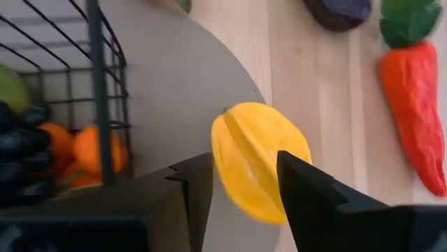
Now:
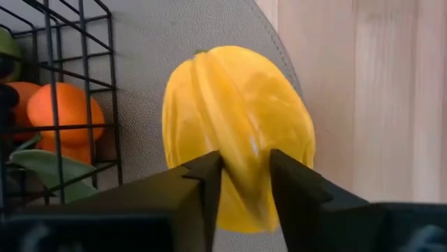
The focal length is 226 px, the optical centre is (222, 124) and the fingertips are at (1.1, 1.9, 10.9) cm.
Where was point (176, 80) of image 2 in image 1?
[217, 127]
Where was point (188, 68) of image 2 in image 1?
[222, 119]
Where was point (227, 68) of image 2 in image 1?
[249, 117]
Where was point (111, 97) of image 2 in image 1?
[124, 132]
